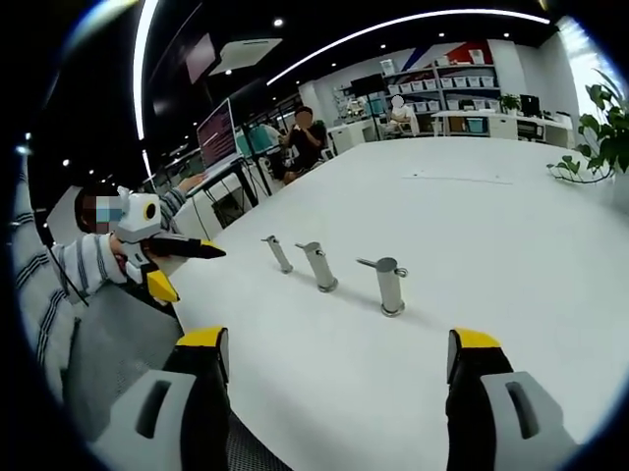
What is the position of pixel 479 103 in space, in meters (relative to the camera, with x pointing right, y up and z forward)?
(3.368, 3.056, 2.961)

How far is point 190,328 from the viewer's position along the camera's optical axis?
26.5cm

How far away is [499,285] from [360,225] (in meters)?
0.249

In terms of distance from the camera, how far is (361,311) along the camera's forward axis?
21.7 centimetres

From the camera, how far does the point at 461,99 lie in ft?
10.558

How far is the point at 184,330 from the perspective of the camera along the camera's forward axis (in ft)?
0.868

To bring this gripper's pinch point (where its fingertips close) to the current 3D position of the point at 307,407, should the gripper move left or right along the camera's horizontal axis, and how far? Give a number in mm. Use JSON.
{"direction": "left", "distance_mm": 23}

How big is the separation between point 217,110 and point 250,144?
46.86 inches

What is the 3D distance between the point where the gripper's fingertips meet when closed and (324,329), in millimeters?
93

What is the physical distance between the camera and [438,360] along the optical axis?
0.140 meters

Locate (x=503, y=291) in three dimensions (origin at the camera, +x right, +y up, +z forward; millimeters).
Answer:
(190, -57, 161)

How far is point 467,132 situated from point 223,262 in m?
5.198

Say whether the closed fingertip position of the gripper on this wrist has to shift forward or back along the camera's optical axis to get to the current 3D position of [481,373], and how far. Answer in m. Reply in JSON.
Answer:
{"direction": "back", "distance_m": 0.087}

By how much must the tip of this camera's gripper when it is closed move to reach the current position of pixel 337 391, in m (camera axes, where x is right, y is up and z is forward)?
(0.004, -0.071, 0.022)

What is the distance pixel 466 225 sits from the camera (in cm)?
27.1

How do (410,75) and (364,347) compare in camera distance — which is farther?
(410,75)

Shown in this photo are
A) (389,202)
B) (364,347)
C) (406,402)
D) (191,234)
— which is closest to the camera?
(406,402)

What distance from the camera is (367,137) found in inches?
140.94

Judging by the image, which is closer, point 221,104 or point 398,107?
point 221,104

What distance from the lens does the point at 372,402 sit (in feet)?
0.426

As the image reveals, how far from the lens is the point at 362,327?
20.0cm

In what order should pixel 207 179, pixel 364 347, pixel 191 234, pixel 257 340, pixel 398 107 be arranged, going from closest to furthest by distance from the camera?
pixel 364 347
pixel 257 340
pixel 207 179
pixel 191 234
pixel 398 107

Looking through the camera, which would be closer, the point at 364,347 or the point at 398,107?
the point at 364,347

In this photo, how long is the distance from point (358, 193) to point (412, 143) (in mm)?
557

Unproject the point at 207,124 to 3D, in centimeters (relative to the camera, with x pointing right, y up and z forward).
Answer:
(-52.5, 50.5, 69.3)

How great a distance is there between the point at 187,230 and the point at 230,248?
168.5 cm

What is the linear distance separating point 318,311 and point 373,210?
0.236 meters
